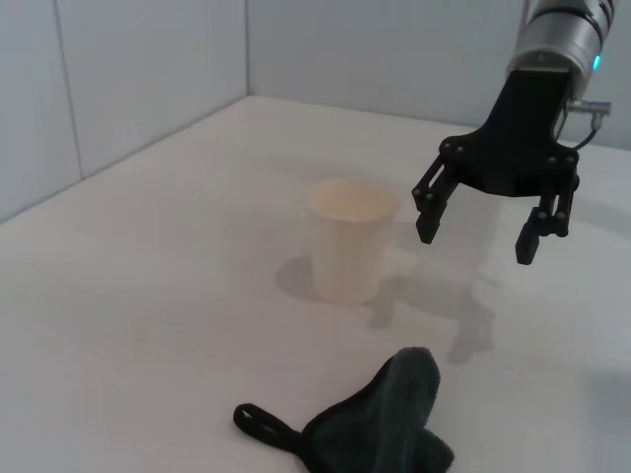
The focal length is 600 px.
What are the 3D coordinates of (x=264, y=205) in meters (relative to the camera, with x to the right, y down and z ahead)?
(-0.045, -0.034, 0.612)

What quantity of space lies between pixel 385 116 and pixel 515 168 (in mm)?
521

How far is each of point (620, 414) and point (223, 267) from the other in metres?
0.308

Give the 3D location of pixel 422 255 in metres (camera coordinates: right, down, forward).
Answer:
(0.102, 0.015, 0.540)

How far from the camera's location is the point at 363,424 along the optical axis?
355 millimetres

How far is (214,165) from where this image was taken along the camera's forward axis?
0.698 metres

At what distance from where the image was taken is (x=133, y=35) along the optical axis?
66.2 cm

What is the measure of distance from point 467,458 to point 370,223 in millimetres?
164

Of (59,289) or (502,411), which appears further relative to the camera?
(59,289)

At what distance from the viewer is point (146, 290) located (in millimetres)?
472

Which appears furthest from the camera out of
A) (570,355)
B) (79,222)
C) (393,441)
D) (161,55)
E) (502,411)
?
(161,55)

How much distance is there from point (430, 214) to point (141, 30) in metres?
0.431

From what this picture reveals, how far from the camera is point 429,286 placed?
1.631 feet

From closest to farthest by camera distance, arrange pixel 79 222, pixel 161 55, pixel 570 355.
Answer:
pixel 570 355 → pixel 79 222 → pixel 161 55

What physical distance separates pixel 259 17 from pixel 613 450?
735 mm

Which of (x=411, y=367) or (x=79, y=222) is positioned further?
(x=79, y=222)

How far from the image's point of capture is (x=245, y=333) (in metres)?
0.430

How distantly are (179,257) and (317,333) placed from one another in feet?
0.498

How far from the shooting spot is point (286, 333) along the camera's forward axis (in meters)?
0.433

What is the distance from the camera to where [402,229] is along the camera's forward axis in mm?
582

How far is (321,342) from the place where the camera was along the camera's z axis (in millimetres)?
426

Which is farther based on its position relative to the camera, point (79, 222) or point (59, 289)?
point (79, 222)

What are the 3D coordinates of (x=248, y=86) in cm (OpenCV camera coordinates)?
(-9.3, -23.9, 93.8)
